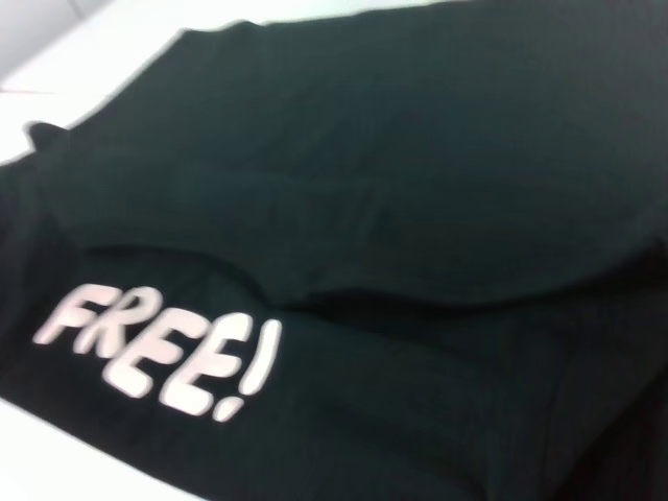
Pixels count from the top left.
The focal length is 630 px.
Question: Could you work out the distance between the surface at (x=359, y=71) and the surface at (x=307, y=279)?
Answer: 22.0 cm

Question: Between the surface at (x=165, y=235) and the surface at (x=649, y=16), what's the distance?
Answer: 34.2 cm

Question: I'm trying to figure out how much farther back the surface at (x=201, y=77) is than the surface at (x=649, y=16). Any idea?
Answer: 13.7 cm

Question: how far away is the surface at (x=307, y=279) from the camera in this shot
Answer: 31.9 cm

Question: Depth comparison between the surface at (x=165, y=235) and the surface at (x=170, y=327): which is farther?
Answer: the surface at (x=165, y=235)

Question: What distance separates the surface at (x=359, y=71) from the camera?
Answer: 47.7 cm

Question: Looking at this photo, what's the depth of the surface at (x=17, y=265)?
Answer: 40.7 cm

